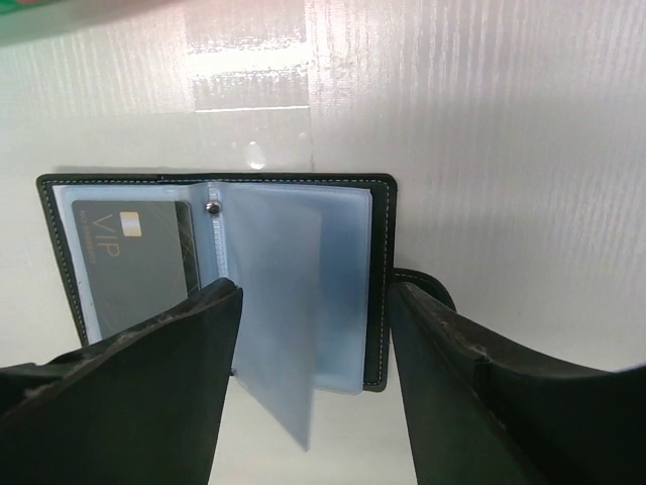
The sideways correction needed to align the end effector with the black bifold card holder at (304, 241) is 4 mm left.
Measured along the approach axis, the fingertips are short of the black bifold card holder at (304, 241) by 25 mm.
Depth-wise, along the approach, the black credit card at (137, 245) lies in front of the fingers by 29 mm.
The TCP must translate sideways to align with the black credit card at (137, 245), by 79 mm left.
